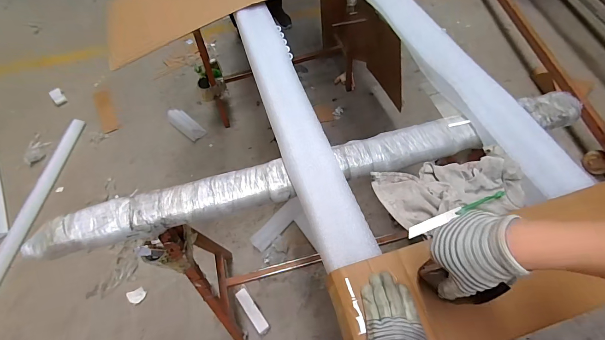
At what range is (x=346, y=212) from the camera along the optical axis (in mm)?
568

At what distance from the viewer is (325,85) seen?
6.818ft

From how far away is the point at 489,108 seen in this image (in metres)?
0.696

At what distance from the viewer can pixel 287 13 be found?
2356 mm

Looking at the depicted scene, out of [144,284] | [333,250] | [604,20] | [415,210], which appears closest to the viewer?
[333,250]

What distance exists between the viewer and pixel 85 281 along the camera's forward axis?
1415mm

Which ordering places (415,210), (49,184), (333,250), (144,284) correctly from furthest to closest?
(49,184) → (144,284) → (415,210) → (333,250)

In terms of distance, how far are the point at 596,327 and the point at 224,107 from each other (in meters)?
2.016

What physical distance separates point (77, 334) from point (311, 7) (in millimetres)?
2290

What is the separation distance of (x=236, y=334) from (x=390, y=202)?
90.7 centimetres

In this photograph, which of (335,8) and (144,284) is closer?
(144,284)

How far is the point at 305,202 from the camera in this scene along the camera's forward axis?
591 millimetres

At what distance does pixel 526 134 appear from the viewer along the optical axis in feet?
2.121

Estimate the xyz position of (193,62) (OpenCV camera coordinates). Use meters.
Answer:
(-0.783, -0.770, 2.262)

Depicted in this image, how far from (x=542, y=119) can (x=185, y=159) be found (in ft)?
5.334

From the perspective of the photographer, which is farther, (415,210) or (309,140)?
(309,140)

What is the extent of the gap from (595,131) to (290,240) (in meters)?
1.545

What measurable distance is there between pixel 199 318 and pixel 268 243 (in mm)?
409

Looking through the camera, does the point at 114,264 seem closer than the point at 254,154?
Yes

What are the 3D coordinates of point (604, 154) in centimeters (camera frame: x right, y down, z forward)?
(142.9, -7.3, 149.1)

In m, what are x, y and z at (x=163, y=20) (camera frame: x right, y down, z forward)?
(-0.466, -0.500, 1.052)

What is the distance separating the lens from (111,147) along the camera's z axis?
185.0 cm

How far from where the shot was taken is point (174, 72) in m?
2.137
